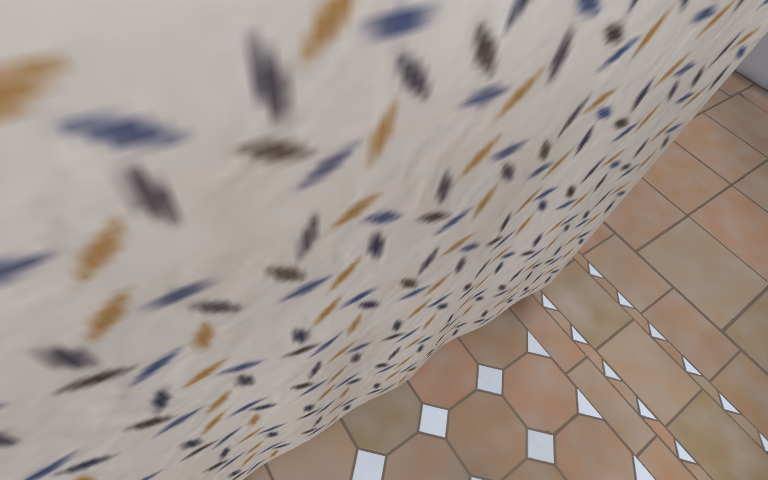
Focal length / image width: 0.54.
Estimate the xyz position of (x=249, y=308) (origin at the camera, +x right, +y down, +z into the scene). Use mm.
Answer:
(-70, 35, 220)

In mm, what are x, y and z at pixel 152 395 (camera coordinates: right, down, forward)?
(-126, 85, 233)

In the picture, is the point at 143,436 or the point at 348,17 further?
the point at 143,436

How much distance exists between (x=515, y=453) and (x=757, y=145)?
1.119 meters

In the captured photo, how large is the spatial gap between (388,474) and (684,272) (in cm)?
71.7

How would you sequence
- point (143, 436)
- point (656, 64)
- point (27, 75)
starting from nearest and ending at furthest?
point (27, 75) → point (143, 436) → point (656, 64)

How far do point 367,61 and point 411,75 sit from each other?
2.4 centimetres

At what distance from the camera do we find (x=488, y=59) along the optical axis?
17.9 cm

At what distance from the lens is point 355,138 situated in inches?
6.61

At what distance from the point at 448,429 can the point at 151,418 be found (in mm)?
492

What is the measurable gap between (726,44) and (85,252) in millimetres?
456

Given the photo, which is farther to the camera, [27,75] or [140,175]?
[140,175]

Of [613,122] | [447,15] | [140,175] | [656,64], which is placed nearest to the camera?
[140,175]

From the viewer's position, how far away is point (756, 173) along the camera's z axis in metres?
1.081

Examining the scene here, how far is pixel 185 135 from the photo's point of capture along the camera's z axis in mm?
124

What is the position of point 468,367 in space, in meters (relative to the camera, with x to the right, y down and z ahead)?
(0.139, 0.210, 0.703)

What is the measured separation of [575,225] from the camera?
0.531 m

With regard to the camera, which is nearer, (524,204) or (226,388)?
(226,388)

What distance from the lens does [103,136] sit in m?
0.110

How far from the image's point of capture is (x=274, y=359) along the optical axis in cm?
29.2

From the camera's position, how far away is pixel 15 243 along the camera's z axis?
11.9cm

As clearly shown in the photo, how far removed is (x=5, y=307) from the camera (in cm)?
13.3

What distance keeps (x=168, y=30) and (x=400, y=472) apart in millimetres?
635
